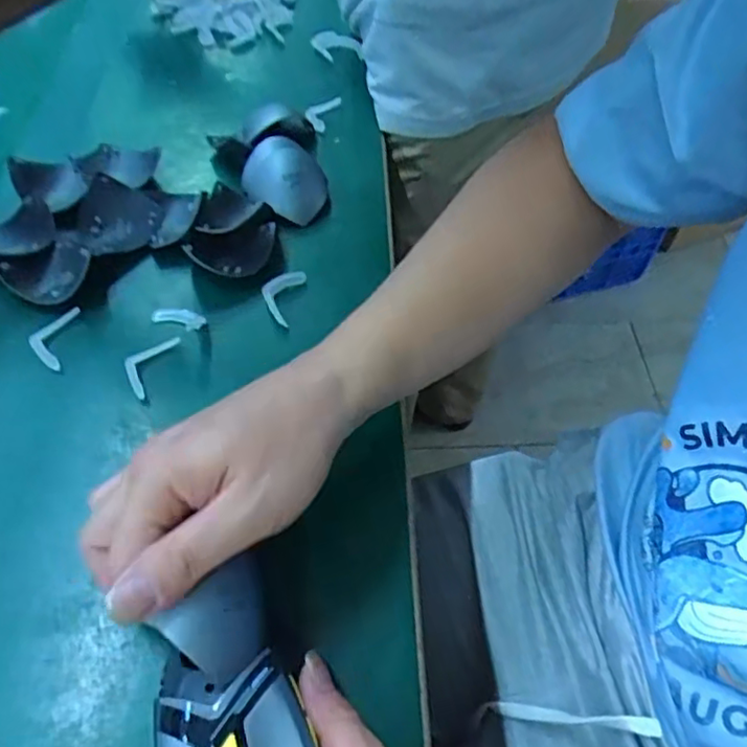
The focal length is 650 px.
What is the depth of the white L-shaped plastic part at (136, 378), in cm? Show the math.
Endpoints: (177, 337), (140, 401)
True span ≈ 4.6 cm
Span in the image = √((177 - 140)² + (401 - 337)²) = 74 px
Distance = focal length × true span / span in the image = 650 × 4.6 / 74 = 40.4 cm
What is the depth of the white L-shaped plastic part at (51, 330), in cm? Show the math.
Endpoints: (75, 306), (54, 371)
True span ≈ 4.2 cm
Span in the image = √((75 - 54)² + (371 - 306)²) = 68 px
Distance = focal length × true span / span in the image = 650 × 4.2 / 68 = 40.1 cm
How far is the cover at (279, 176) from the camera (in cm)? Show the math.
Endpoints: (249, 154), (325, 203)
True span ≈ 6.7 cm
Span in the image = √((325 - 249)² + (203 - 154)²) = 90 px
Distance = focal length × true span / span in the image = 650 × 6.7 / 90 = 48.4 cm
